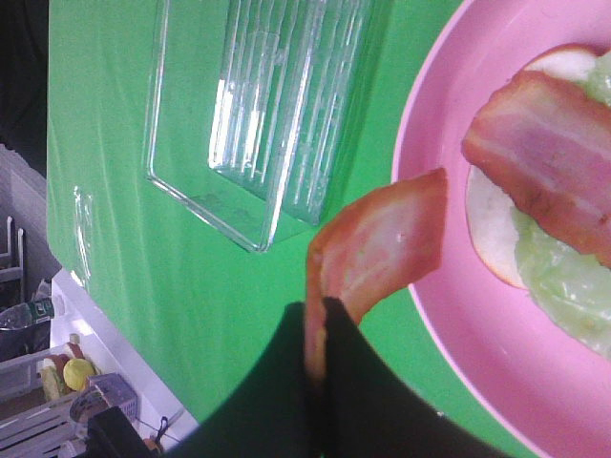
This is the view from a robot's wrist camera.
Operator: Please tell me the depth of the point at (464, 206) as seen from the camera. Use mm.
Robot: 204 millimeters
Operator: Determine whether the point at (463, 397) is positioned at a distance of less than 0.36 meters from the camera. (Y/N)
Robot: Y
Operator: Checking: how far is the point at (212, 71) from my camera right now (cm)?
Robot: 34.2 centimeters
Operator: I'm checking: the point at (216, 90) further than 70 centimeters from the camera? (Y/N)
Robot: N
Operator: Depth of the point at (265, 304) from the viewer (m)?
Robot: 0.332 meters
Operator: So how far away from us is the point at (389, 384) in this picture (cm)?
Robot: 8.0 centimeters
